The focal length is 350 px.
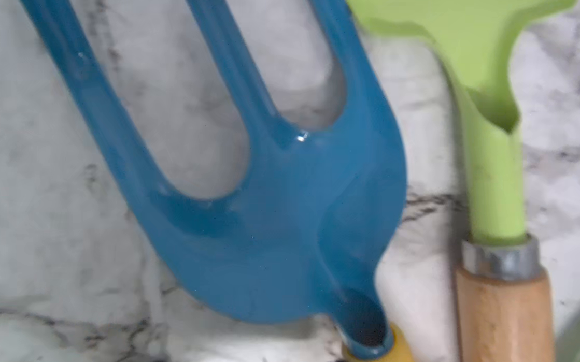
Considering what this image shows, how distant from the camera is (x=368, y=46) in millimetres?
94

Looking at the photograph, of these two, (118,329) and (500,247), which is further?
(500,247)

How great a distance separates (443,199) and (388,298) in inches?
1.25

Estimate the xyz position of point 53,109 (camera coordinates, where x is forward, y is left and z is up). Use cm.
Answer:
(7.3, 5.4, 1.5)

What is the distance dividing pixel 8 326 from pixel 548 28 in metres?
0.164

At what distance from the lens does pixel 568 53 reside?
4.53 inches

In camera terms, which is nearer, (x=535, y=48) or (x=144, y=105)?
(x=144, y=105)

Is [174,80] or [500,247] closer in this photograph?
[174,80]

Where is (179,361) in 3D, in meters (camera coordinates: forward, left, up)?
(0.090, 0.030, -0.046)

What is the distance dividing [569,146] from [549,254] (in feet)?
0.107

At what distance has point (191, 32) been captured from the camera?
0.263 ft

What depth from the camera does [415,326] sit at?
0.113 meters

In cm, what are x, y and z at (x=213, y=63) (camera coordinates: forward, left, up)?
(8.3, 1.9, 2.7)

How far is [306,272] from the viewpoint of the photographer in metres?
0.093

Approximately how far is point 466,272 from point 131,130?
0.101 meters

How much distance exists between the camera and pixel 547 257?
0.409ft

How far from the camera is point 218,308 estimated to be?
0.300ft

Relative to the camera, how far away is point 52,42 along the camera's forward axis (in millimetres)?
71

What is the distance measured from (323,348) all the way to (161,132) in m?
0.073

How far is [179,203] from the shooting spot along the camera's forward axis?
0.085 meters
